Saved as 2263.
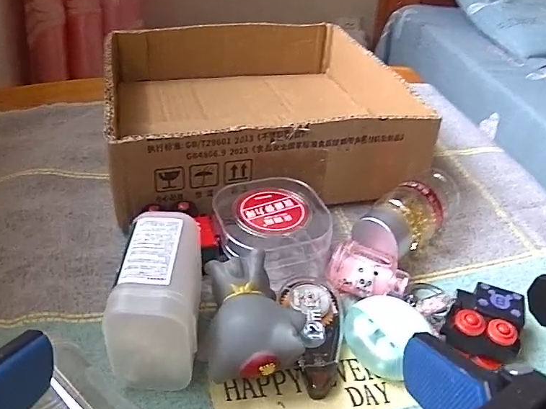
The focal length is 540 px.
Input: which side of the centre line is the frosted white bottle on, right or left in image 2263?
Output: left
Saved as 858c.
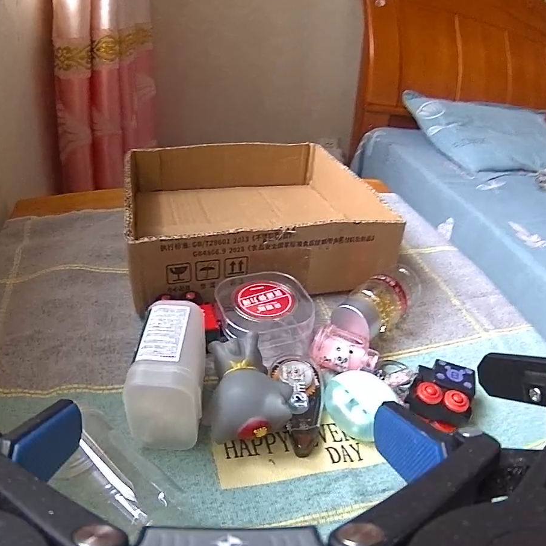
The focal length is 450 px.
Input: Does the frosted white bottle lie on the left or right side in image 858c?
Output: left
